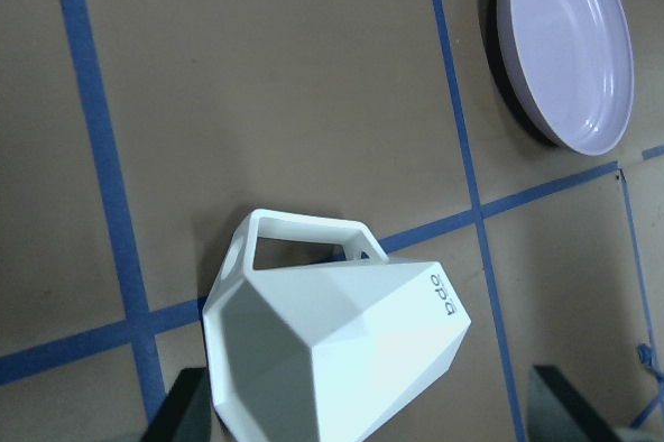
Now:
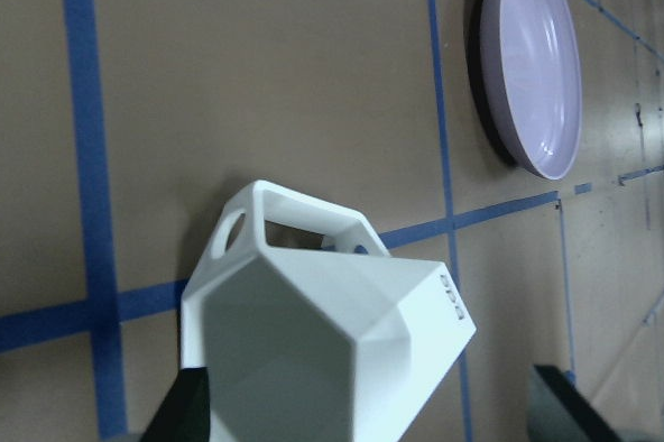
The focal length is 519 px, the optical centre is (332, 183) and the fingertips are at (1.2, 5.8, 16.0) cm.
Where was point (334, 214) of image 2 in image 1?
[334, 228]
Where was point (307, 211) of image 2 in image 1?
[308, 228]
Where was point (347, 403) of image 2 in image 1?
[309, 398]
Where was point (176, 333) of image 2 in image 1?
[202, 340]
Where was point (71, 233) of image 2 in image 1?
[108, 271]
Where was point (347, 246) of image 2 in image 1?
[353, 253]
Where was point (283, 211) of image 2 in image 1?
[284, 231]
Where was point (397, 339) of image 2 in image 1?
[359, 342]
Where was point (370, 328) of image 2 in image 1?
[329, 335]
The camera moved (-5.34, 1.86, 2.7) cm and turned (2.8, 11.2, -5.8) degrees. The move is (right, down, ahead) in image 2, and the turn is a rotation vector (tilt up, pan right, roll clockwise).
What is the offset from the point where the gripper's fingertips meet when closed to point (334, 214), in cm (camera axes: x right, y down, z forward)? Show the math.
In image 1: (334, 228)
Lens distortion: small
With the camera's turn undone = (334, 228) rotated by (-2.8, -11.2, 5.8) degrees = (225, 250)
Parallax in x = 225 - 334 = -109 px
Pixels from centre = 225 - 332 = -107 px
Depth = (focal length · move right - pixels from centre · move ahead) / parallax = (519 · (-5.34) - (-107) · 2.7) / (-109) = (-2771.46 - (-288.9)) / (-109) = -2482.56 / (-109) = 22.8 cm
Right of the camera = (x - centre x) · depth / focal length = (334 - 332) · 22.8 / 519 = 0.1 cm
Down from the camera = (y - centre y) · depth / focal length = (214 - 183) · 22.8 / 519 = 1.4 cm
From the fingertips = (right, down, depth) - fingertips = (0.1, 1.4, 22.8) - (1.2, 5.8, 16.0) = (-1.1, -4.4, 6.8) cm
Is that point where the fingertips would close? no
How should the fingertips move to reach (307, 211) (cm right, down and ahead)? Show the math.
In image 1: (308, 228)
Lens distortion: small
With the camera's turn undone = (308, 228) rotated by (-2.8, -11.2, 5.8) degrees = (198, 247)
Parallax in x = 198 - 307 = -109 px
Pixels from centre = 198 - 332 = -134 px
Depth = (focal length · move right - pixels from centre · move ahead) / parallax = (519 · (-5.34) - (-134) · 2.7) / (-109) = (-2771.46 - (-361.8)) / (-109) = -2409.66 / (-109) = 22.1 cm
Right of the camera = (x - centre x) · depth / focal length = (307 - 332) · 22.1 / 519 = -1.1 cm
Down from the camera = (y - centre y) · depth / focal length = (211 - 183) · 22.1 / 519 = 1.2 cm
From the fingertips = (right, down, depth) - fingertips = (-1.1, 1.2, 22.1) - (1.2, 5.8, 16.0) = (-2.3, -4.6, 6.1) cm
Is that point where the fingertips would close? no
